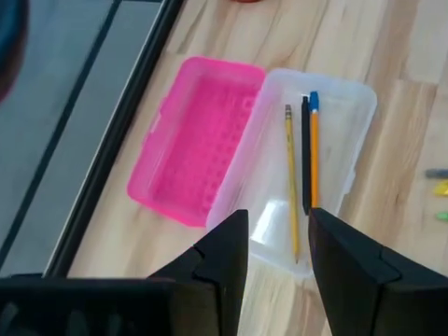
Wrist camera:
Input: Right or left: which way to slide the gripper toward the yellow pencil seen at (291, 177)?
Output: right
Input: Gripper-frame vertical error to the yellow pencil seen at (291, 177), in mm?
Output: down: 74 millimeters
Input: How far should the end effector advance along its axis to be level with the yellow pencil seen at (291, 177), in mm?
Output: approx. 235 millimeters
